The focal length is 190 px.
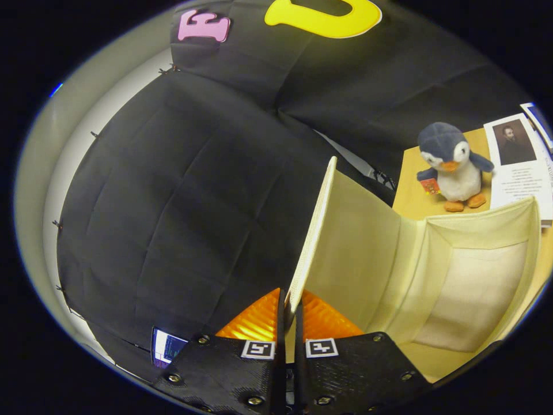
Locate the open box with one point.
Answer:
(469, 282)

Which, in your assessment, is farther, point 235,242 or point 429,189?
point 235,242

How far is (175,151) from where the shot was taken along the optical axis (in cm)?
75.4

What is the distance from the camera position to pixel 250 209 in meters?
0.84

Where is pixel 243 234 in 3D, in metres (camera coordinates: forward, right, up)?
(0.817, -0.147, -0.137)

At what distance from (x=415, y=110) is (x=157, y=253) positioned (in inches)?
46.43

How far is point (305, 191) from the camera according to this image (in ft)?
2.98

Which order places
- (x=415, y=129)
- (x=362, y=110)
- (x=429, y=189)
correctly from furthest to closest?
(x=362, y=110), (x=415, y=129), (x=429, y=189)

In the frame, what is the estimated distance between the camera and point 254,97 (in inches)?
32.33

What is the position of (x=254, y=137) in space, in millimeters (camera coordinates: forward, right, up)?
(857, -111, 389)

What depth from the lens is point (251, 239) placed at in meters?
0.83

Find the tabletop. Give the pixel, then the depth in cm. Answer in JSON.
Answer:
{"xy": [411, 190], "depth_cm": 50.3}

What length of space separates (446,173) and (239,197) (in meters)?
0.76

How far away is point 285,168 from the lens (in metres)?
0.89

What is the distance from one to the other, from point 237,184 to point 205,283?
530 millimetres

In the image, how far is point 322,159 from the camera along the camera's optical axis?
0.92 m

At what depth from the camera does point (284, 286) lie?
2.782 ft

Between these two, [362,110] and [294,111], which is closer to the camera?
[362,110]

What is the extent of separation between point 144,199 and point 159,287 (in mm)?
456

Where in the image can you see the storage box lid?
[317,230]
